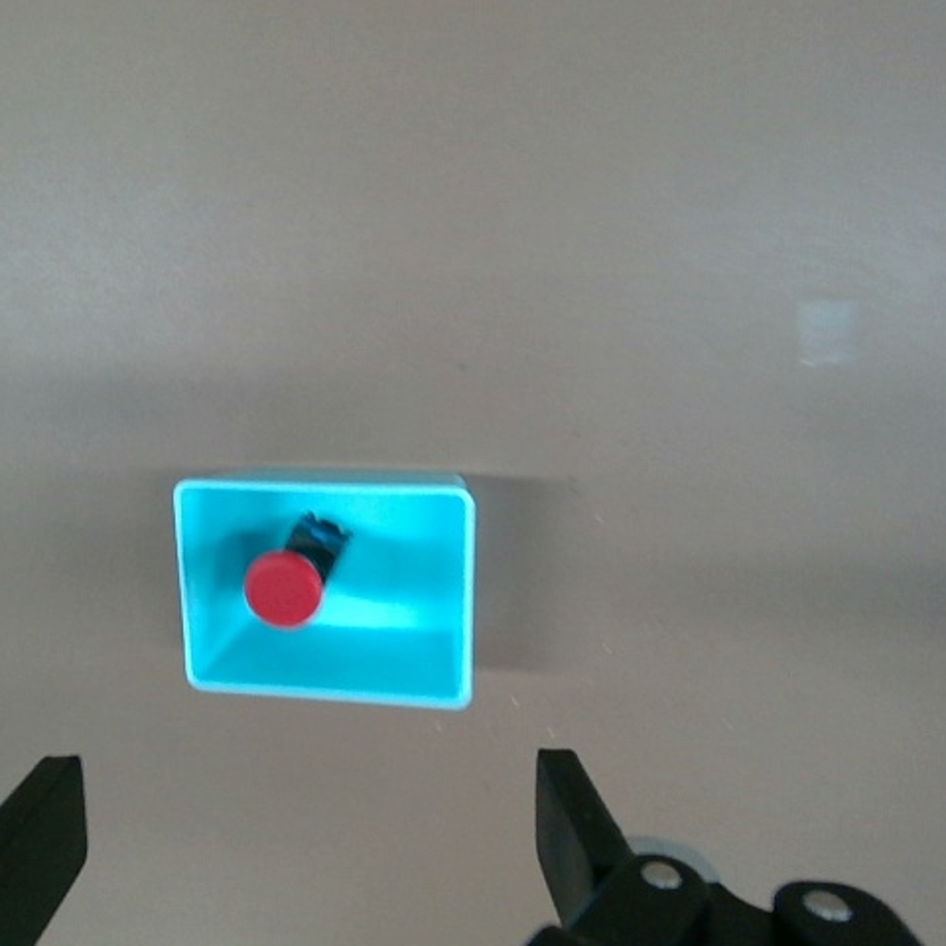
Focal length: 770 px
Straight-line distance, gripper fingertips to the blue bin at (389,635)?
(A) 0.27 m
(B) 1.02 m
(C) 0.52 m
(A) 0.27 m
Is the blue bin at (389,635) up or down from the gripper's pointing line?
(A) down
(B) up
(A) down
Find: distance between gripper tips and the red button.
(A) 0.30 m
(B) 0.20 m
(B) 0.20 m
